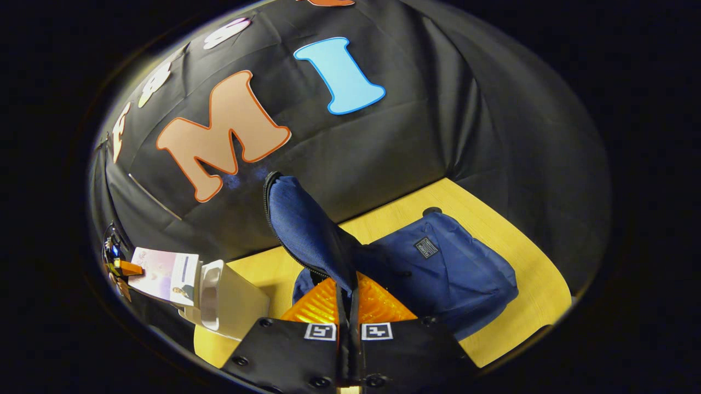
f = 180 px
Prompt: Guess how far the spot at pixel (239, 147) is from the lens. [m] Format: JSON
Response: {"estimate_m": 0.372}

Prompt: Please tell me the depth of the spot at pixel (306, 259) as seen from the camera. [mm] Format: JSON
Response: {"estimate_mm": 117}

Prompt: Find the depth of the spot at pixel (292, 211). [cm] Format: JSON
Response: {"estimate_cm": 11.0}

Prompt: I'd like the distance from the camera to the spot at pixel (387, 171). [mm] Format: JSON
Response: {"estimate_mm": 511}

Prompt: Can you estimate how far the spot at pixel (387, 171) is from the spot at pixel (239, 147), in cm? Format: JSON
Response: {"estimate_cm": 43.2}

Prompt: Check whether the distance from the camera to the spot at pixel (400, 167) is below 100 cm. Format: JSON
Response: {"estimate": true}

